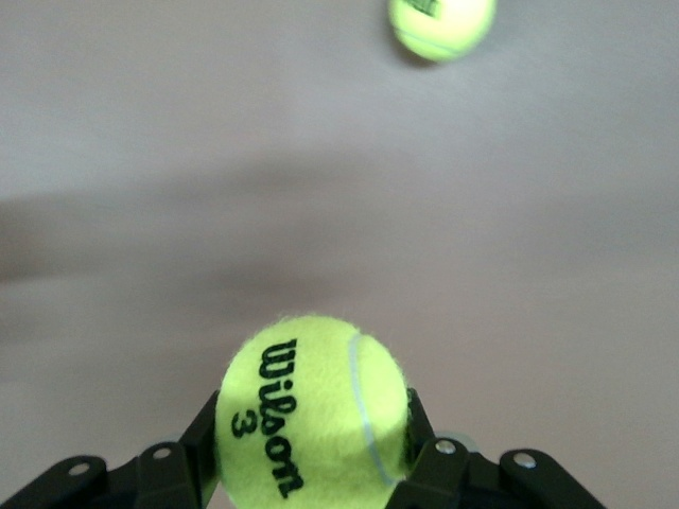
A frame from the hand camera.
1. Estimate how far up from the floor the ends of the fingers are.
I'd estimate 22.5 centimetres.
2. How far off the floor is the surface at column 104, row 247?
Its height is 0.0 centimetres.
